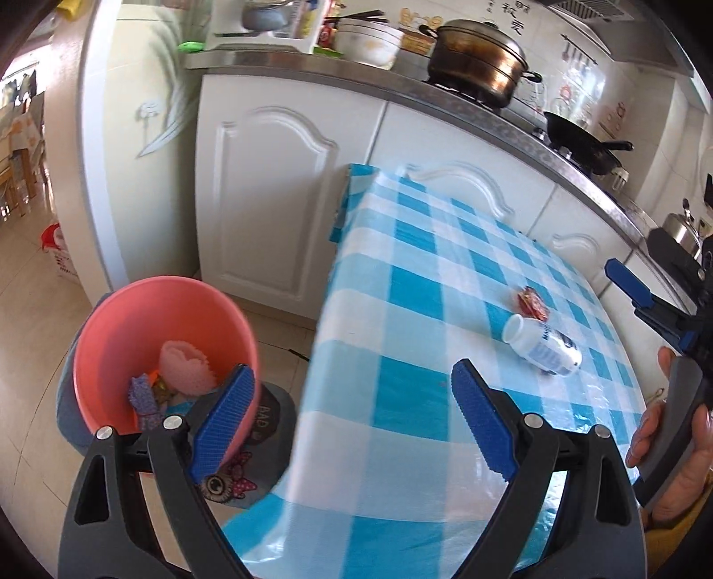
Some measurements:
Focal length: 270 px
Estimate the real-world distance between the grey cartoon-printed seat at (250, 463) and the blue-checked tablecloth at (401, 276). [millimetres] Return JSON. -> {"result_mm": 366}
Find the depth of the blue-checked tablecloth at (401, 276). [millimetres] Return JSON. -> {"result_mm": 264}
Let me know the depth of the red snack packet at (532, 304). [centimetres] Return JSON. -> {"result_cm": 27.9}
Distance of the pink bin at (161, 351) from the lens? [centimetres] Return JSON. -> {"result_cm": 31.5}
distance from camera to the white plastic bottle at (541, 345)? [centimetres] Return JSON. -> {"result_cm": 20.3}
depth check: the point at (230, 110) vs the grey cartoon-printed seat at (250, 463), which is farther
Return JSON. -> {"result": "point at (230, 110)"}
